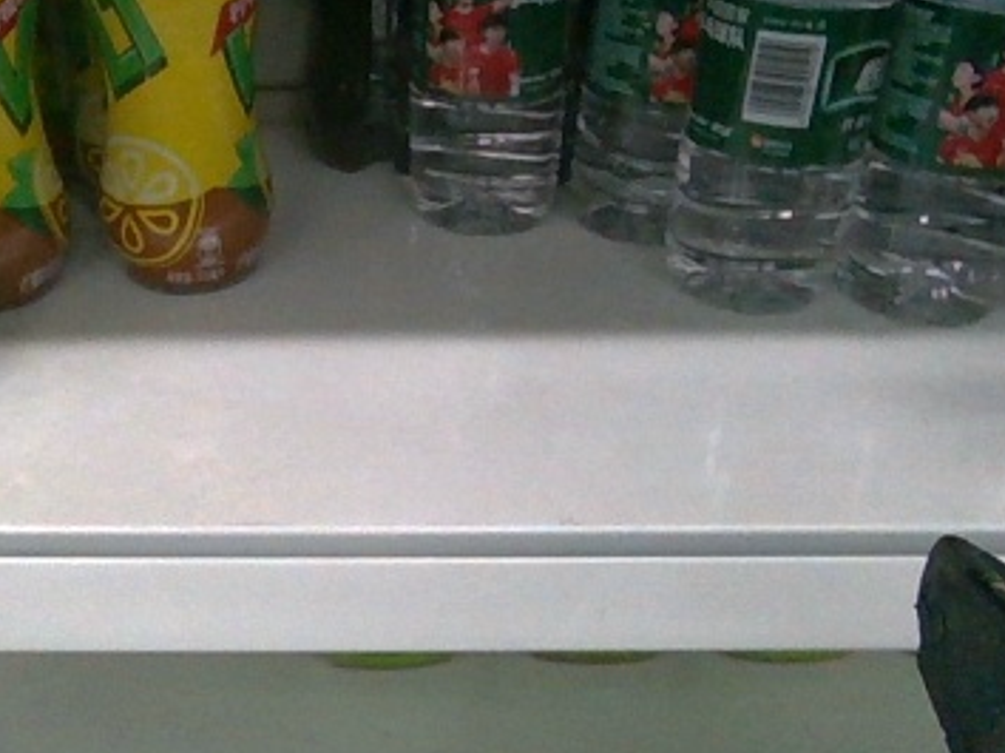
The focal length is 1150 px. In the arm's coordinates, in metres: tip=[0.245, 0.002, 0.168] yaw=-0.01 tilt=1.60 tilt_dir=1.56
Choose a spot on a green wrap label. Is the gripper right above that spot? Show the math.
Green wrap label: at (790, 75)
Where the gripper would land: below the picture
Error right in the picture ≈ 0.142 m
Error up in the picture ≈ 0.303 m
Picture right, in the arm's axes = (cos(yaw), sin(yaw)) = (cos(-0.01), sin(-0.01)) = (1.000, -0.010)
Picture up, in the arm's axes = (-sin(yaw), cos(yaw)) = (0.010, 1.000)
Move = error right * picture right + error up * picture up = 0.142 * (1.000, -0.010) + 0.303 * (0.010, 1.000) = (0.145, 0.302) m
Target = tip + move = (0.245, 0.002) + (0.145, 0.302) = (0.390, 0.304) m
Length of the move = sqrt(0.145^2 + 0.302^2) = 0.335 m
Lined up (within 0.02 m)? 0.335 >= 0.02, so no
